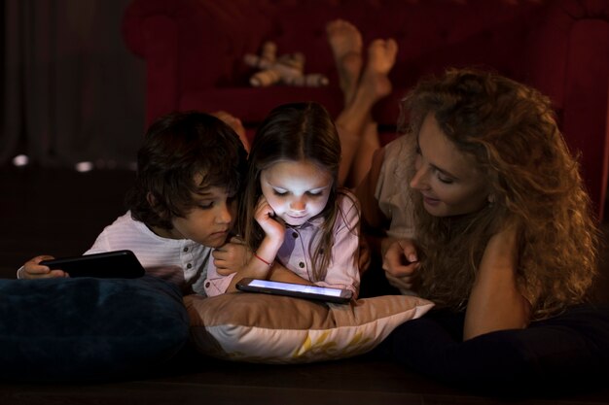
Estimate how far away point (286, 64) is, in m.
3.475
